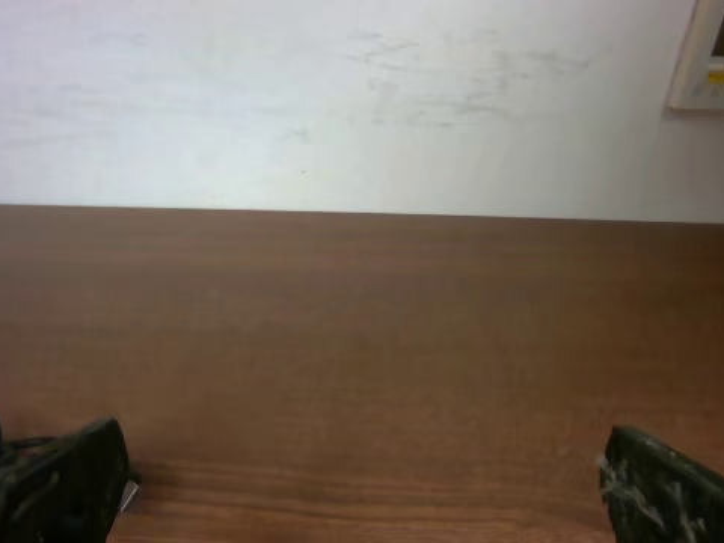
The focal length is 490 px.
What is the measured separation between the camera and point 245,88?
56.5cm

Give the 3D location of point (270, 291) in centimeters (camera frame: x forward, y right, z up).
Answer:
(46.8, -8.7, -1.9)

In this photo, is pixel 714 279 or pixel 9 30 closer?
pixel 714 279

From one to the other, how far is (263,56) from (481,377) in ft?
1.376

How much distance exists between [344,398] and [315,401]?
2.0 cm

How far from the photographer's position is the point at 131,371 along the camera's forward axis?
368 mm

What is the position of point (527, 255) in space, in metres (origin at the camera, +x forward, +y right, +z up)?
(0.541, 0.183, 0.018)

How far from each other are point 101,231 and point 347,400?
40.3cm

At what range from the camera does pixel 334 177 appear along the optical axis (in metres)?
0.617

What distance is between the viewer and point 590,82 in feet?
1.801

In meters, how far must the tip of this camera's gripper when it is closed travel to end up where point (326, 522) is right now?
0.200

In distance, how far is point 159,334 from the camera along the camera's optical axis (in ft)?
1.342

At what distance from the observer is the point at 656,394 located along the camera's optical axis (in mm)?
354

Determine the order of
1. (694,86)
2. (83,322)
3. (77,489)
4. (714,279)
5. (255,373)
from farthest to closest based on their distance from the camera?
(694,86) > (714,279) > (83,322) > (255,373) > (77,489)

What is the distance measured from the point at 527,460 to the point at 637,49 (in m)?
0.473

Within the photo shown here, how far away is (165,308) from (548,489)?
34.1 centimetres

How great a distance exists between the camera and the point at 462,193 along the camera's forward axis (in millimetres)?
623

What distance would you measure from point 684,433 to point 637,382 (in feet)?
0.165

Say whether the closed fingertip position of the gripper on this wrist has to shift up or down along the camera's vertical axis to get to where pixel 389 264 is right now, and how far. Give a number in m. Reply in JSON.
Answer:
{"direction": "up", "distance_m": 0.042}

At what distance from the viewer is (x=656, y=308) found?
0.451m

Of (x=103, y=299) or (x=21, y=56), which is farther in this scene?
(x=21, y=56)

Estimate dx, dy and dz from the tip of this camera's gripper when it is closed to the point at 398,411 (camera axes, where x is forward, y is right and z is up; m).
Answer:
(0.242, 0.025, -0.061)

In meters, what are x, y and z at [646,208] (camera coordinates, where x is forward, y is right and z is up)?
(0.624, 0.367, 0.081)

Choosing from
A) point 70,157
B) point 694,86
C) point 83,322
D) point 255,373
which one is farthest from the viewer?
point 70,157

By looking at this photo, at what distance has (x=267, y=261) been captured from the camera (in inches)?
20.41

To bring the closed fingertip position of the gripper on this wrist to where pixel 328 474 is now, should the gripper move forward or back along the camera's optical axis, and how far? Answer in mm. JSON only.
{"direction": "forward", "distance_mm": 198}

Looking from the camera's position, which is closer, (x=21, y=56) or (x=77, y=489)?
(x=77, y=489)
